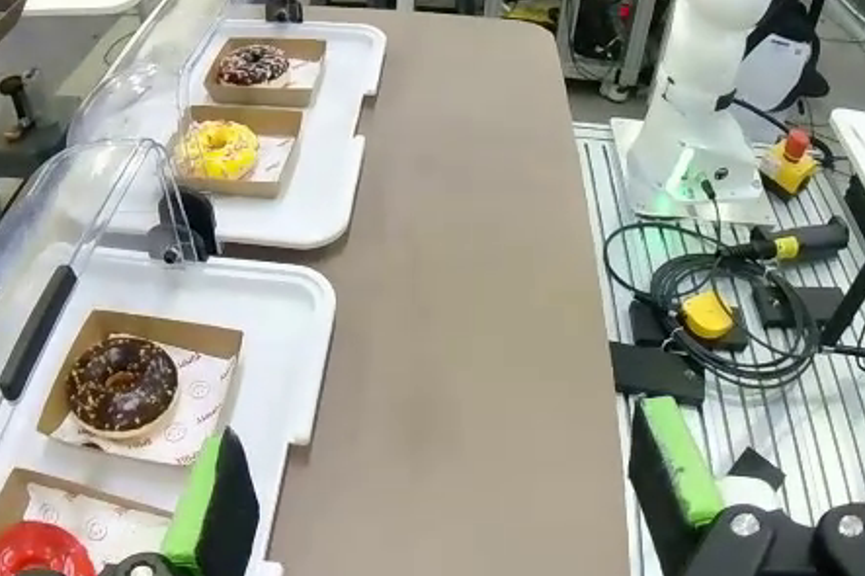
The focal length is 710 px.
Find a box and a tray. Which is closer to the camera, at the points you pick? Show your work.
Box: at (307, 53), depth ~ 95.8 cm
Tray: at (282, 307), depth ~ 62.6 cm
Depths: 62.6 < 95.8
Closer to the camera: tray
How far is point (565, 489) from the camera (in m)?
0.512
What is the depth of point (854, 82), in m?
2.718
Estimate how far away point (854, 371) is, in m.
0.749
